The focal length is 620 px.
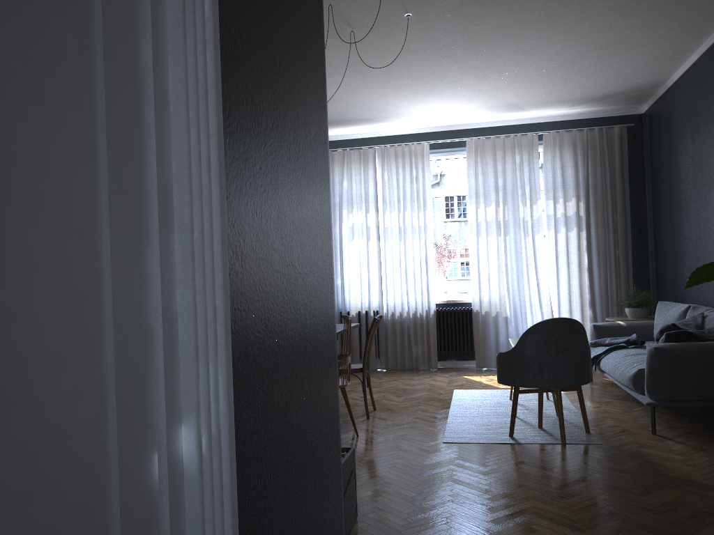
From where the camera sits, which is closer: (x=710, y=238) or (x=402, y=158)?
(x=710, y=238)

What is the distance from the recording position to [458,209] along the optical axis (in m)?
7.87

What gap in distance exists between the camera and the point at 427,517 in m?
2.80

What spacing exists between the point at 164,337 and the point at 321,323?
1029 mm

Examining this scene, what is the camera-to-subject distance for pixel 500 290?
734 centimetres

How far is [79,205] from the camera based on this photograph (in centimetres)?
86

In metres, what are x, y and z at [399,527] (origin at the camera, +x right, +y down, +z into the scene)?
(0.19, 1.10, 2.71)

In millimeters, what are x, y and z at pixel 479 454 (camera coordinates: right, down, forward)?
(751, 1088, 3792)

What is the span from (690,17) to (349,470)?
4.30 m

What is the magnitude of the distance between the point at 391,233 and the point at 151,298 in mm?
6649

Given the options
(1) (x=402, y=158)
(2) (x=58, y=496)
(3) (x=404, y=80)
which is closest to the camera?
(2) (x=58, y=496)

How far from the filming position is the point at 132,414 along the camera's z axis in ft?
3.13

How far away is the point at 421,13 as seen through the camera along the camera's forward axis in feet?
14.6

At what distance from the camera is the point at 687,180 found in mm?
5863

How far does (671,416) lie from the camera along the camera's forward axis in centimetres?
459

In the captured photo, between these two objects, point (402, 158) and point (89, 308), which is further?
point (402, 158)

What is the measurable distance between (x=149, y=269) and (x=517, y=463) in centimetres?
305

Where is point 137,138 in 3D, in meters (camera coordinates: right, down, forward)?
(-0.36, -0.23, 1.00)

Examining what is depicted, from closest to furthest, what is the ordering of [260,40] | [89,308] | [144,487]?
[89,308] → [144,487] → [260,40]

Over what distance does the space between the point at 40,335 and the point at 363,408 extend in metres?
4.71

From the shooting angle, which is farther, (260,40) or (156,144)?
(260,40)

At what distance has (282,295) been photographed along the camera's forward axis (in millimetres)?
1641

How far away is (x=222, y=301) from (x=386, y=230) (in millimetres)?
6565
